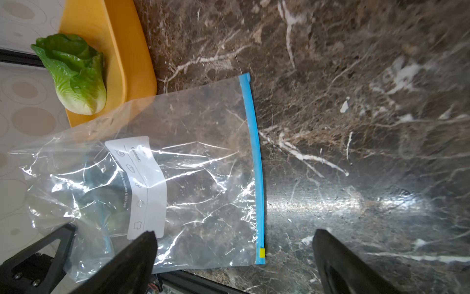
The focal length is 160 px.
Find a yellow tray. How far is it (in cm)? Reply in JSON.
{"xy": [123, 50], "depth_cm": 26.7}
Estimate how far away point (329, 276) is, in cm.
8.2
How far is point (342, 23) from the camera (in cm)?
16.0
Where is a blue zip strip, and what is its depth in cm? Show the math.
Pixel: (243, 78)
Opposite edges: (245, 73), (263, 264)
Size in the image = √((263 − 245)² + (264 − 73)²) = 192 px
True size ≈ 27.1 cm
Depth = focal length × true size ÷ size in the image = 160 × 27.1 ÷ 192 = 22.6 cm
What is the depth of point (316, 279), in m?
0.22
